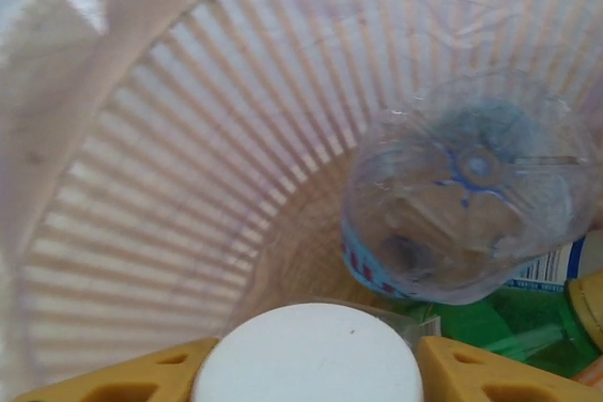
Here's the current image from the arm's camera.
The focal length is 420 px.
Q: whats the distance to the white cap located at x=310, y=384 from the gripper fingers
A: About 0.03 m.
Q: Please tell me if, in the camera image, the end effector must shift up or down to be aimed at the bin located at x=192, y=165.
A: Up, as the camera sees it.
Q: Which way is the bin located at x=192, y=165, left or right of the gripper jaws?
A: From what I can see, left.
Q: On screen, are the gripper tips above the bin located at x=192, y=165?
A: No.
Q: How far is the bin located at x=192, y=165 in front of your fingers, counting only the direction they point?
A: That'd be 0.03 m.
